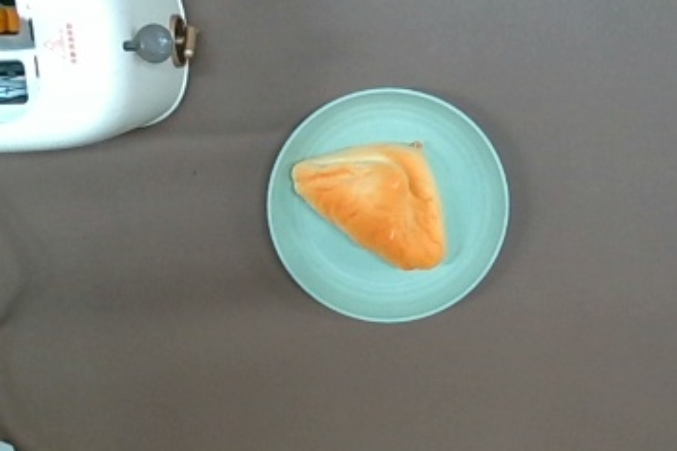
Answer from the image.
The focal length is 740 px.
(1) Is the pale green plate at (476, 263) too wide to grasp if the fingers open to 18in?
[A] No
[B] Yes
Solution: [A] No
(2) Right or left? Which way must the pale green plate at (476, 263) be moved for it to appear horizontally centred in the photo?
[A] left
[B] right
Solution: [A] left
